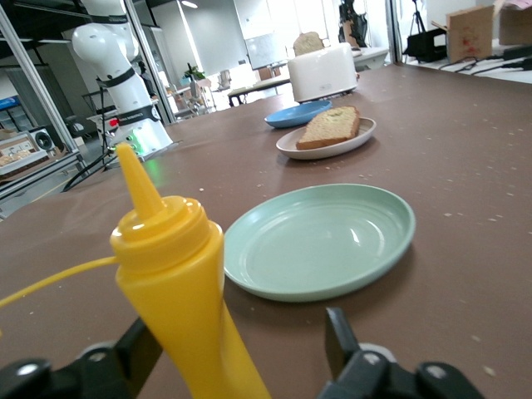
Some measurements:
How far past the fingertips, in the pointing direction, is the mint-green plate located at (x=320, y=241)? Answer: ~179 millimetres.
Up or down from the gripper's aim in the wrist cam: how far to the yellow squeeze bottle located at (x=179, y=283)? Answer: Up by 38 millimetres.
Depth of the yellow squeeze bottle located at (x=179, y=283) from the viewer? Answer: ~108 millimetres.
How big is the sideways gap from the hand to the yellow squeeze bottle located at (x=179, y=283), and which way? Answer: Left by 20 millimetres.
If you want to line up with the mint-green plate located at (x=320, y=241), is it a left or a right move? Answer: Right.
